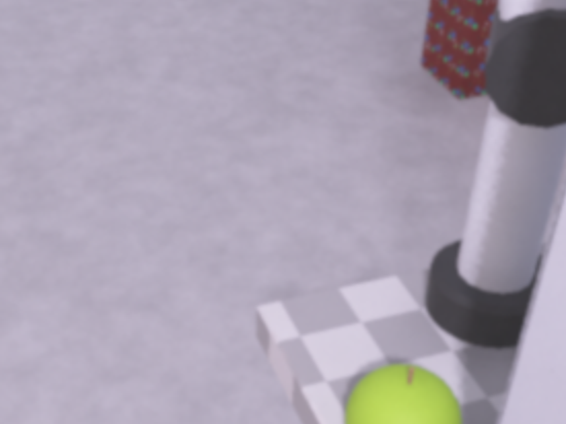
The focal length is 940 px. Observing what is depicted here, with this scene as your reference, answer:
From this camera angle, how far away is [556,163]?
21.26 inches

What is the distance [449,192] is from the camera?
1.939 meters

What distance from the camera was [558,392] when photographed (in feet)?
1.247

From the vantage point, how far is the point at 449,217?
186.8 centimetres

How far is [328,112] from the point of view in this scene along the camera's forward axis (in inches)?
86.46

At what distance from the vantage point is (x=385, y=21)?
102.44 inches

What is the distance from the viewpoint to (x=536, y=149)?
528 mm

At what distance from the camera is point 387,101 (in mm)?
2241

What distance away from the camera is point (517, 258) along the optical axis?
1.877ft
